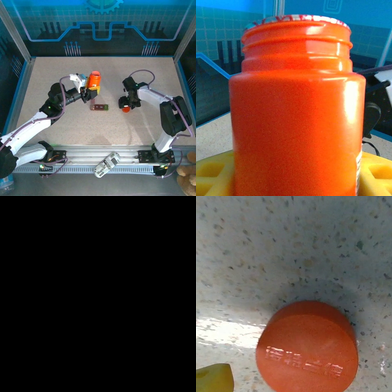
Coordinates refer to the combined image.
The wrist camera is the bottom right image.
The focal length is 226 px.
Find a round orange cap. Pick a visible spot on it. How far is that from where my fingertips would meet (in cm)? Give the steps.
Where the fingertips would meet: at (317, 374), depth: about 9.3 cm
Round orange cap: at (306, 350), depth: about 10.7 cm
Forward = object depth - fingertip depth = 10.7 - 9.3 = 1.4 cm
Right of the fingertips: about -0.5 cm
Down from the fingertips: about -0.6 cm
Total distance = sqrt(forward^2 + right^2 + down^2) = sqrt(1.4^2 + (-0.5)^2 + (-0.6)^2) = 1.6 cm
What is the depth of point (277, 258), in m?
0.11
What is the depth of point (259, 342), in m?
0.11
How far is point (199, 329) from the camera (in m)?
0.13
